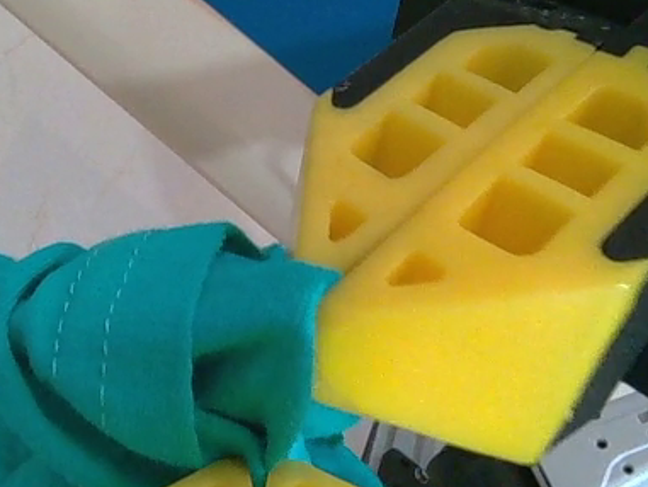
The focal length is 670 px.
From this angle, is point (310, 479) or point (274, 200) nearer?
point (310, 479)

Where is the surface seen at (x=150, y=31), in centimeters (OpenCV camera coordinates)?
(-18.2, -22.2, 68.6)

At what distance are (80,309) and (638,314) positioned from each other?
0.07 m

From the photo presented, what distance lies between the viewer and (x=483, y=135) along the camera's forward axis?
93 millimetres

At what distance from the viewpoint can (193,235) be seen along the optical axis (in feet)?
0.28

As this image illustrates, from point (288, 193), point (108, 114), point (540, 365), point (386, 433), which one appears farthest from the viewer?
point (288, 193)

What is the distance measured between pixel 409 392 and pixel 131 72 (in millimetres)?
692

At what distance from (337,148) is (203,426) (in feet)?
0.14

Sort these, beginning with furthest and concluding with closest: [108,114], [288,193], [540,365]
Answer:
[288,193], [108,114], [540,365]

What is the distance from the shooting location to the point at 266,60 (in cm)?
67.3

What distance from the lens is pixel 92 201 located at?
552mm

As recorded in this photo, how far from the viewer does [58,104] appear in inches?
24.03

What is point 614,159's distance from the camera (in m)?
0.09

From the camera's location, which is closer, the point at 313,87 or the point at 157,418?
the point at 157,418

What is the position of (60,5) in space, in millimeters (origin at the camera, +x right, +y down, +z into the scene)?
(-284, -256, 695)

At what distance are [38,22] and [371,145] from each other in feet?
2.39

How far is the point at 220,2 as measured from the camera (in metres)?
0.66

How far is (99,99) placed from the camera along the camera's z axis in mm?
659

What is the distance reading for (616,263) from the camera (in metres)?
0.08

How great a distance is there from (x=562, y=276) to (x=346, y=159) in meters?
0.03

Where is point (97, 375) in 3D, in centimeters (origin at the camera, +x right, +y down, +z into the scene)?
(-2.9, 1.7, 8.3)

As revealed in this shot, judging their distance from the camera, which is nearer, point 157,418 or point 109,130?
point 157,418

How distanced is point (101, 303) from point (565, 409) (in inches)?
2.35
